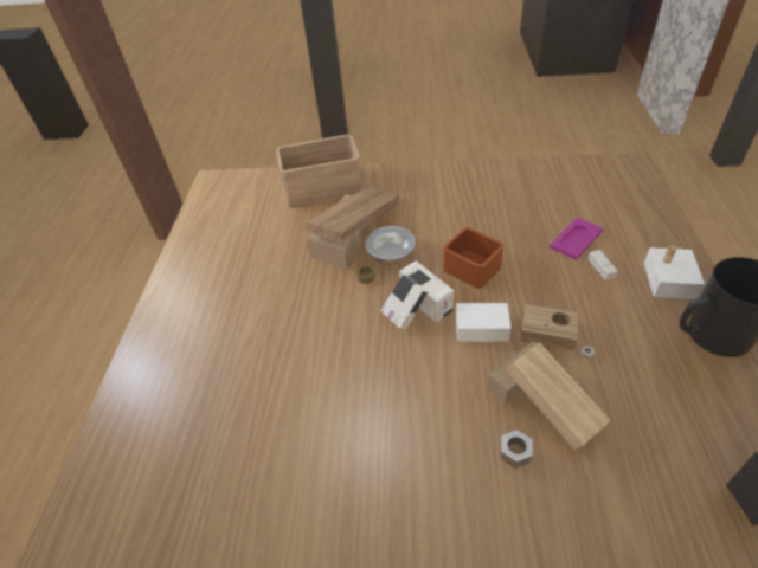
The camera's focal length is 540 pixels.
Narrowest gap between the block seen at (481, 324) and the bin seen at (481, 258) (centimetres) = 6.3
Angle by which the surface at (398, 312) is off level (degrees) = 48
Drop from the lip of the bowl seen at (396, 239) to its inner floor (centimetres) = 2.4
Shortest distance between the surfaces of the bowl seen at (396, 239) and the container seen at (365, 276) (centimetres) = 1.3
